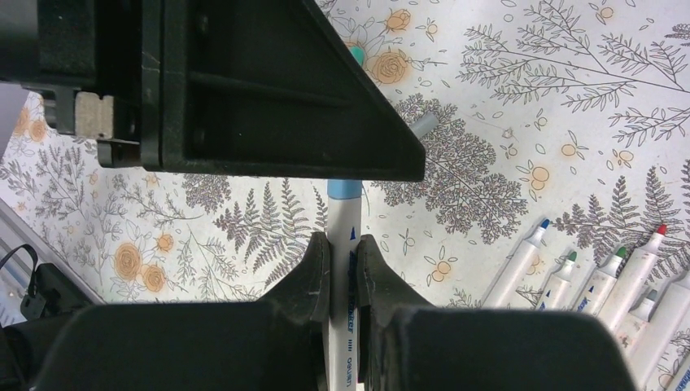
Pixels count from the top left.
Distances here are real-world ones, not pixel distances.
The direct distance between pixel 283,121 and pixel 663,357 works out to 27 centimetres.
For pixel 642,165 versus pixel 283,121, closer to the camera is pixel 283,121.
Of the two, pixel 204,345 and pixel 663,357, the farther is pixel 663,357.
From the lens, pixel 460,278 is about 26 centimetres away.
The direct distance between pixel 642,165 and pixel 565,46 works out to 10 centimetres.
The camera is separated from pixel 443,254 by 27 centimetres.
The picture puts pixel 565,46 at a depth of 25 centimetres.
